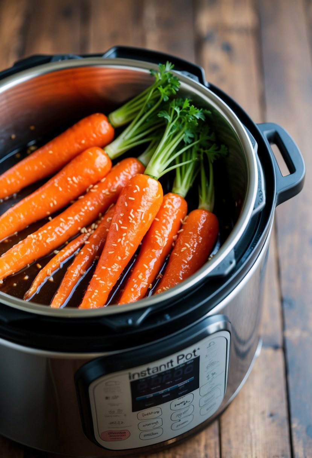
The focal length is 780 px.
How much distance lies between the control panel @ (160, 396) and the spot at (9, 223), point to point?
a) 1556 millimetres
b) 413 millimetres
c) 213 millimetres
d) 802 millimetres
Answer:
c
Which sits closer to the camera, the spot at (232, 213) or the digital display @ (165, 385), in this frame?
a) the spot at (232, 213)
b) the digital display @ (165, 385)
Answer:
b
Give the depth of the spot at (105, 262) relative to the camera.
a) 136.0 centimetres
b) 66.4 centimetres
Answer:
b
